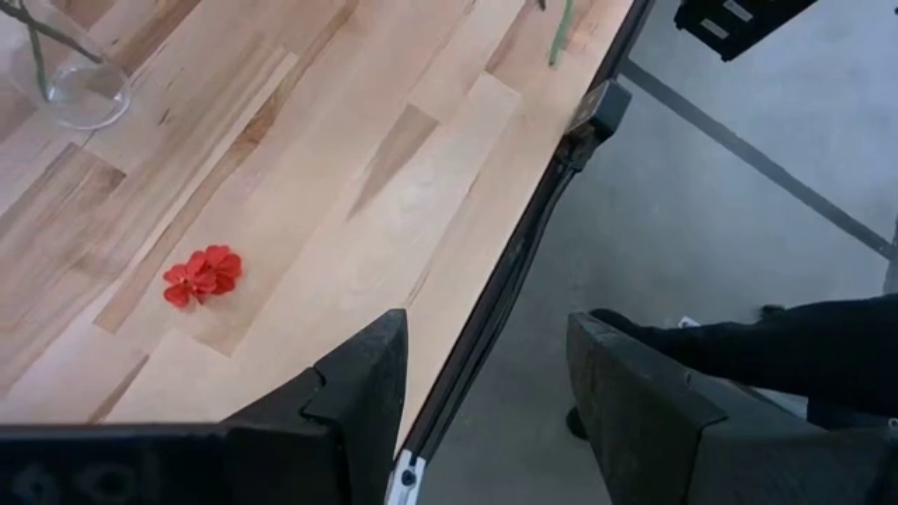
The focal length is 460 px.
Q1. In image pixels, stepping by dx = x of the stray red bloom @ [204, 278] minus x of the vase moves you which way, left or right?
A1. right

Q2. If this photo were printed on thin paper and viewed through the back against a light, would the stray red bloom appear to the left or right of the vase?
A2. left

